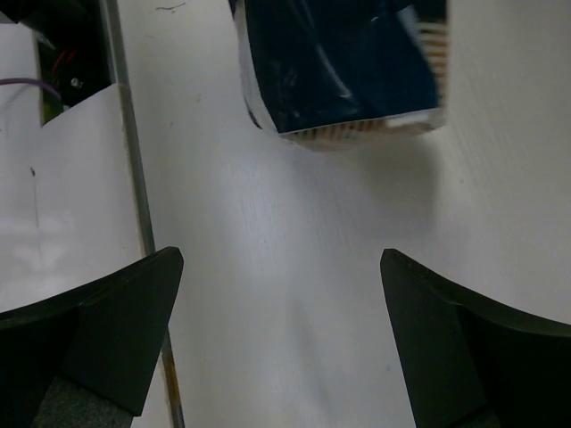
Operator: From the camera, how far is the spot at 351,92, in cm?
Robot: 9.6
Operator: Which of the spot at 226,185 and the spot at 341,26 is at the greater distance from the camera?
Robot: spot at 226,185
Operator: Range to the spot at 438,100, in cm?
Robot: 9.4
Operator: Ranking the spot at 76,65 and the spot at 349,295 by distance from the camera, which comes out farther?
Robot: spot at 76,65
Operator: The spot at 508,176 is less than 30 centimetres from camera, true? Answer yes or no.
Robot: yes
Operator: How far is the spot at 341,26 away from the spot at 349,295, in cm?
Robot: 22.2
